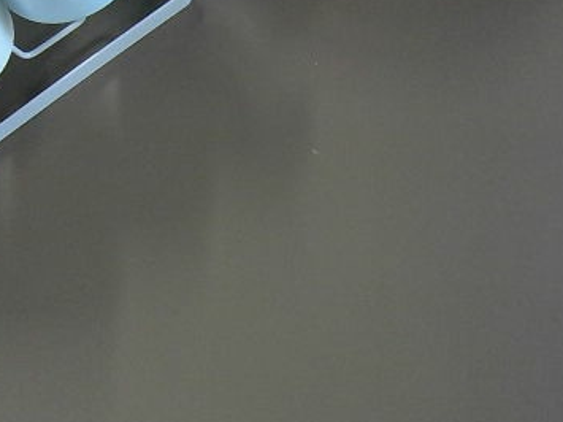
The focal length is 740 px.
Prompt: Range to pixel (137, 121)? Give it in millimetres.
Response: 432 mm.

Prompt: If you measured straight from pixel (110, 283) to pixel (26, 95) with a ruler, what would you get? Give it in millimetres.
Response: 118 mm.

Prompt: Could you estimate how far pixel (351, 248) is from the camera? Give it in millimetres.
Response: 411 mm.

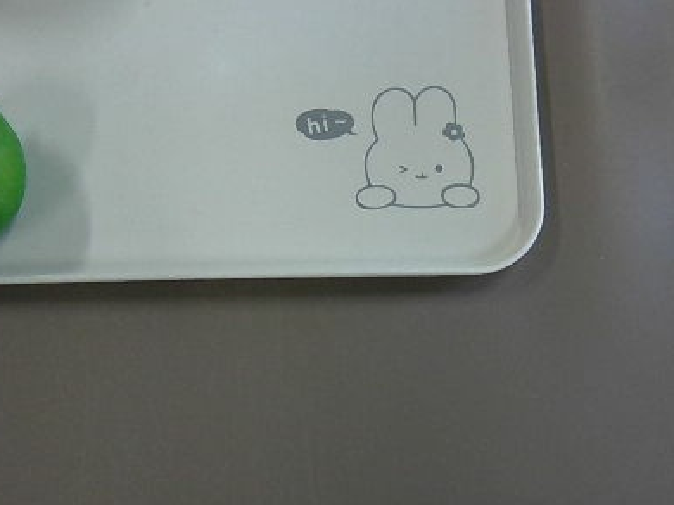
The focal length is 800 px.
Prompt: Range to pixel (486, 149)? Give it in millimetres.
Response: 396 mm.

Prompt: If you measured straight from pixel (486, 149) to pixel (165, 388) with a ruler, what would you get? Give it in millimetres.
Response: 190 mm.

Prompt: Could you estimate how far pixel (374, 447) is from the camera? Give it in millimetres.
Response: 363 mm.

